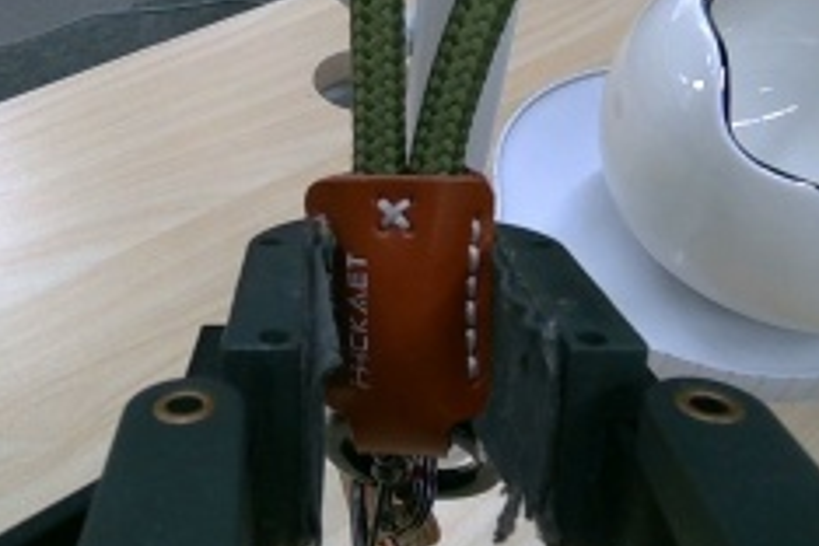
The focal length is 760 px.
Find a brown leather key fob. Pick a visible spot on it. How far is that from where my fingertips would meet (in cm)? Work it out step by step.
Where the fingertips would meet: at (404, 281), depth ≈ 11.4 cm
Brown leather key fob: at (400, 313), depth ≈ 9.5 cm
Ahead = object depth - fingertip depth = 9.5 - 11.4 = -1.9 cm
Right of the fingertips ≈ -0.2 cm
Down from the fingertips ≈ 0.3 cm
Distance = √(ahead² + right² + down²) = √((-1.9)² + (-0.2)² + 0.3²) = 1.9 cm
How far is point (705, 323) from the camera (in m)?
0.262
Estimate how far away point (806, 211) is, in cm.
19.9
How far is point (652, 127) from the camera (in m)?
0.230
